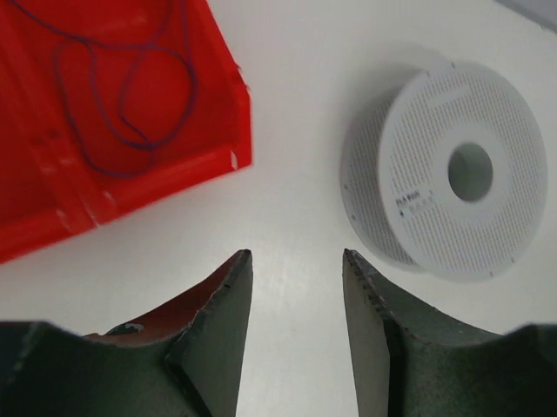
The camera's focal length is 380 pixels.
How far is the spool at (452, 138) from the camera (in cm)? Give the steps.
Actual size: about 18.9 cm
Edges: (423, 269), (469, 63)
Apparent size = sqrt((469 - 423)^2 + (269 - 63)^2) = 211 px
Distance from the camera = focal length * actual size / apparent size = 380 * 18.9 / 211 = 34.0 cm
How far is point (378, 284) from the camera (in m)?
0.104
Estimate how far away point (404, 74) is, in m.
0.394
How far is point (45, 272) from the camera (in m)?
0.277
